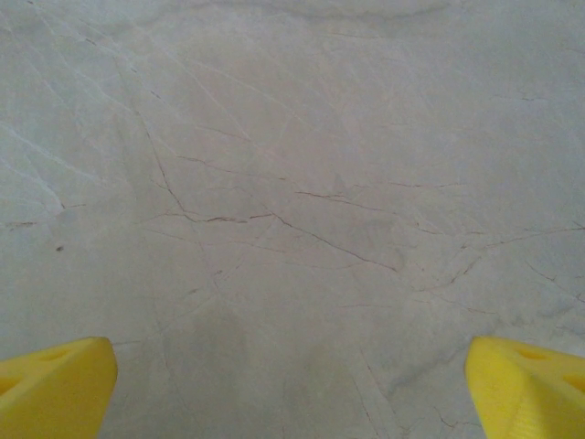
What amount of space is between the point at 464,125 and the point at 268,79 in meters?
0.109

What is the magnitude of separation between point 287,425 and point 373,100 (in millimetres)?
155

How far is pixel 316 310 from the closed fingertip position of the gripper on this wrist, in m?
0.054

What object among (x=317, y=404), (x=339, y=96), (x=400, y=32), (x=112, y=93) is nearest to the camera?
(x=317, y=404)

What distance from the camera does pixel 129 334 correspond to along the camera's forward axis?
0.423 feet

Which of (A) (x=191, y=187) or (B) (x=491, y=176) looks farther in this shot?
(B) (x=491, y=176)

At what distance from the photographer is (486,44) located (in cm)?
21.9

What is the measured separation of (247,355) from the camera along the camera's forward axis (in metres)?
0.135

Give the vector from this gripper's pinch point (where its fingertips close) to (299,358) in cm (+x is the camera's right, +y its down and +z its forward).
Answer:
(0.4, 1.8, 4.6)

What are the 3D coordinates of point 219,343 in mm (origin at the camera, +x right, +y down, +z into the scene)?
(-25, 46, 134)

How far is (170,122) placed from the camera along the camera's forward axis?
159 millimetres

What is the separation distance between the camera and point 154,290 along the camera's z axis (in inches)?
5.33

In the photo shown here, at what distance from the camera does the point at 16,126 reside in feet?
0.473

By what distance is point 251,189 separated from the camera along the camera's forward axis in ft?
0.514

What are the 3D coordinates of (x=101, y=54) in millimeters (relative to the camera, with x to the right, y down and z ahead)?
(-85, -76, 163)

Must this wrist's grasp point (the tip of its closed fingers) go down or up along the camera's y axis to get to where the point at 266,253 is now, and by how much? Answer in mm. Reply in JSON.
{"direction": "up", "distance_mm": 21}

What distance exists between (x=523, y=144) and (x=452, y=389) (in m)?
0.139

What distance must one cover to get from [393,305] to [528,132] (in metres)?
0.136

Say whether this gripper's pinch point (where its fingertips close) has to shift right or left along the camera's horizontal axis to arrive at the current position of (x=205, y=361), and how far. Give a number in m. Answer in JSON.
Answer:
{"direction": "left", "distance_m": 0.031}

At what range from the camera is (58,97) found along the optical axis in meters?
0.152

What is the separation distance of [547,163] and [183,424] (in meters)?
0.222

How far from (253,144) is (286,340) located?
0.086 m

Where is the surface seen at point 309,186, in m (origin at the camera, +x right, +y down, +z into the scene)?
(0.010, -0.016, 0.163)

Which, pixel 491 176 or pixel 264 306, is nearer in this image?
pixel 264 306

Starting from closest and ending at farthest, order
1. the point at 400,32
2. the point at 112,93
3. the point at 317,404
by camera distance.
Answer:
the point at 317,404
the point at 112,93
the point at 400,32

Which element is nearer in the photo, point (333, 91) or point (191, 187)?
point (191, 187)

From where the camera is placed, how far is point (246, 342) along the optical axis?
0.136 metres
